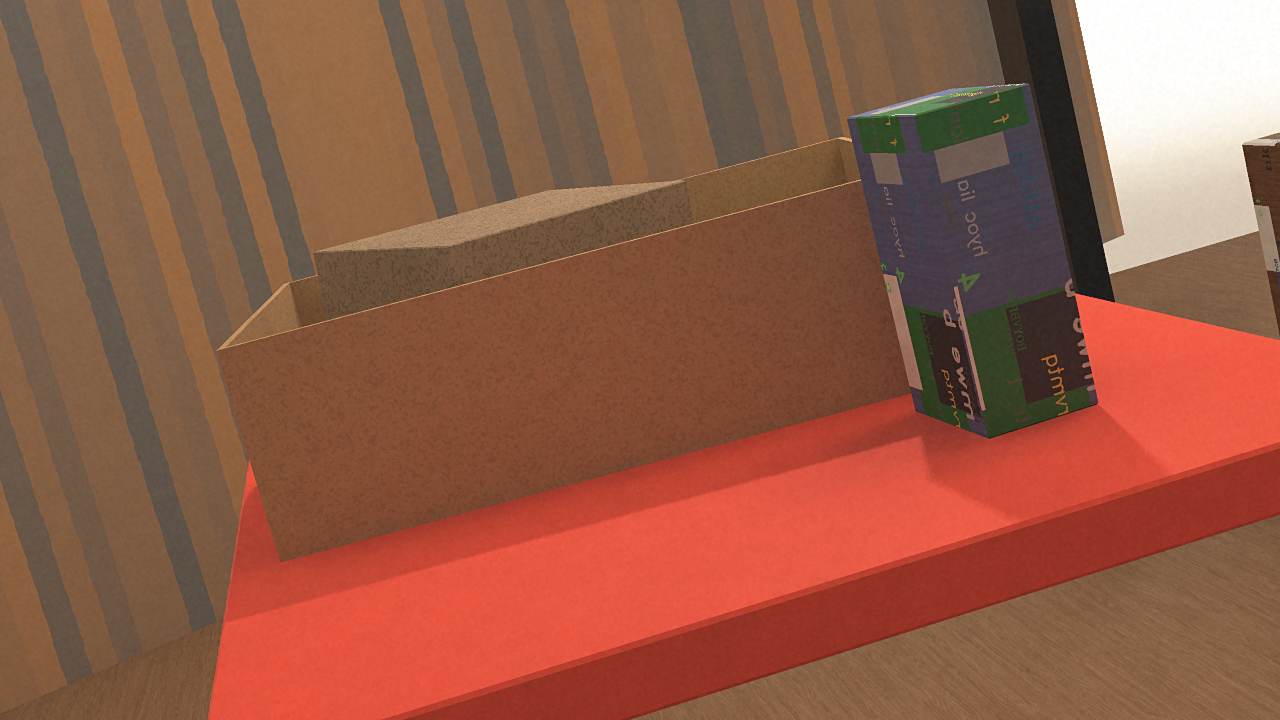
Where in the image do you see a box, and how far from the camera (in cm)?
(974, 258), 85.6 cm

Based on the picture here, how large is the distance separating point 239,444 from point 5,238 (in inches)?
29.19

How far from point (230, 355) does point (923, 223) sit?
37.1 centimetres

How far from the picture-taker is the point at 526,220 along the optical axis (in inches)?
42.32

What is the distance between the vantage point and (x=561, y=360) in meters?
0.985

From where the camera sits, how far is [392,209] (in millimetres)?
4735

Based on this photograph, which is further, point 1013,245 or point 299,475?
point 299,475

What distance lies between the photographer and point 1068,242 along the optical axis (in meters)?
3.200

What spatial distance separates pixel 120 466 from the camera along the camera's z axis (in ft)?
14.123

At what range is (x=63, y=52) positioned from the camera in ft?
13.889

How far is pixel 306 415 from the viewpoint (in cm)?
97.9

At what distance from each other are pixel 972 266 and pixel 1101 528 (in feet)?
0.539

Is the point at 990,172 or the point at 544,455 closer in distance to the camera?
the point at 990,172

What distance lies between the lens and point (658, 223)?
1131 mm

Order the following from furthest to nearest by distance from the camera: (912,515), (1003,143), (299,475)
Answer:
(299,475)
(1003,143)
(912,515)

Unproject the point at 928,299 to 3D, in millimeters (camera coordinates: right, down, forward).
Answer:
(140, -29, 892)

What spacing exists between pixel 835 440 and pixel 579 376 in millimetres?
144

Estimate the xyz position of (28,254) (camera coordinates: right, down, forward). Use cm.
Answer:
(-139.4, -24.1, 418.2)
